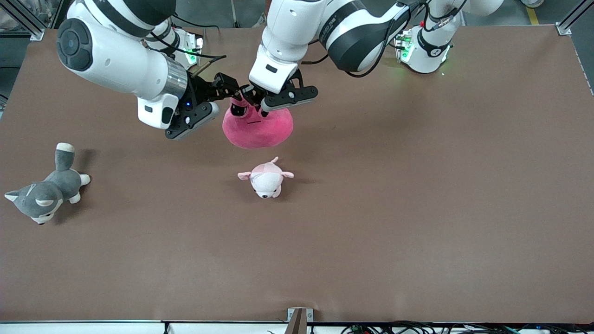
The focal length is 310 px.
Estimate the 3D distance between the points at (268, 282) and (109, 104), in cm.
95.5
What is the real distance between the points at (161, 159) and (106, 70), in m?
0.776
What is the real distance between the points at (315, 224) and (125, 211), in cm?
68.1
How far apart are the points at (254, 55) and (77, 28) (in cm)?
96.3
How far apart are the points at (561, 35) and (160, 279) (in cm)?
189.8
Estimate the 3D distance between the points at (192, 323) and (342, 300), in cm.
47.9
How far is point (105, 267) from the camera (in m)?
1.026
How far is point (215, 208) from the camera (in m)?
1.095
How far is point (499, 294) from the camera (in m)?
0.972
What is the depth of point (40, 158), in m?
1.162
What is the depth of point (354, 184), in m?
1.114
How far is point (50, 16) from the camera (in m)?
2.367
